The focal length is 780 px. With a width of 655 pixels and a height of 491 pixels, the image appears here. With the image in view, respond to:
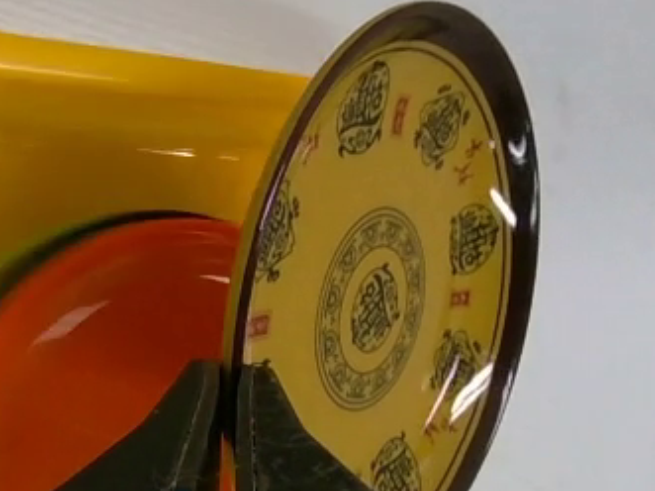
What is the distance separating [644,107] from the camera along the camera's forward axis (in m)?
0.50

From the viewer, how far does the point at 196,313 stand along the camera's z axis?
0.24 metres

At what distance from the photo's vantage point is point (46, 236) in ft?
0.84

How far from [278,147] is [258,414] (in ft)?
0.18

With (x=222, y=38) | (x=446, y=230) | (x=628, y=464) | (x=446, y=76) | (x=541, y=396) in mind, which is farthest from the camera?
(x=628, y=464)

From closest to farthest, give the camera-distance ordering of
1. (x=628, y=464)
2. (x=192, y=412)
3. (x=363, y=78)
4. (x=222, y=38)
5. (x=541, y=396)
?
(x=192, y=412) < (x=363, y=78) < (x=222, y=38) < (x=541, y=396) < (x=628, y=464)

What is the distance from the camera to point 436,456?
0.23m

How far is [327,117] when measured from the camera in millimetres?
167

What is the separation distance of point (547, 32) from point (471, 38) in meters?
0.25

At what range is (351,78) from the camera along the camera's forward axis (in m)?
0.17

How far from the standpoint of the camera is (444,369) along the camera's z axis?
9.21 inches

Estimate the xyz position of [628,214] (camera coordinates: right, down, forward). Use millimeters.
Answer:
(185, -18, 497)

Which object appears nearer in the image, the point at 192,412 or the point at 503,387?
the point at 192,412

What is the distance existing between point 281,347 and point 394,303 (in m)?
0.05

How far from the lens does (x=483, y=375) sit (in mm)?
245

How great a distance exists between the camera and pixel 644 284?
0.52m

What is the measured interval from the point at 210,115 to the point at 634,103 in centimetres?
33.8

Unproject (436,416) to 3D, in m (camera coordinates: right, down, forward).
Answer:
(0.032, 0.051, 0.233)

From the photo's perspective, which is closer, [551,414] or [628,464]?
[551,414]

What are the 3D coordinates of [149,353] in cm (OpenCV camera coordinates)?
(-5.4, 3.3, 22.8)

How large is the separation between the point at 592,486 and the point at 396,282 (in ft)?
1.15

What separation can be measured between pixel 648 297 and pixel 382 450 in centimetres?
36.5

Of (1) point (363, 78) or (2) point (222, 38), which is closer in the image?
(1) point (363, 78)
